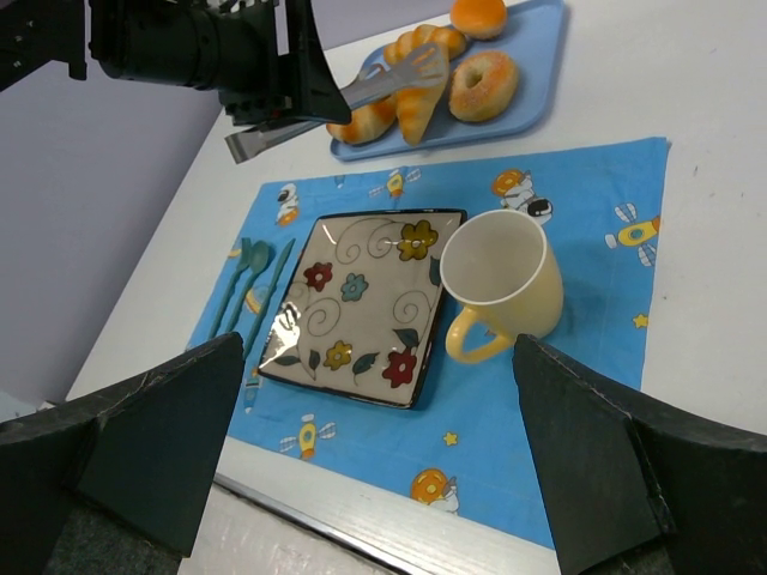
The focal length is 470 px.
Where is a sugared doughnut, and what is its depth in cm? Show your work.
Pixel: (485, 78)
Edges: (451, 86), (515, 86)
Span in the image = 515 - 451 = 64 px
Actual span: about 7.6 cm
Distance = focal length * actual span / span in the image = 470 * 7.6 / 64 = 55.8 cm
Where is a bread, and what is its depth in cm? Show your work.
Pixel: (481, 18)
Edges: (451, 19), (506, 19)
Span in the image = 506 - 451 = 55 px
Actual span: about 7.2 cm
Distance = focal length * actual span / span in the image = 470 * 7.2 / 55 = 61.5 cm
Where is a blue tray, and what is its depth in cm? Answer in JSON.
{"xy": [533, 30], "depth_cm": 58.4}
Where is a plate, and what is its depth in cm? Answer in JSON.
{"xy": [352, 328], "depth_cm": 50.1}
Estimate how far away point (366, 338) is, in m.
0.48
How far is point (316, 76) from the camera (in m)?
0.41
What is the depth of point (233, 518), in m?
0.47
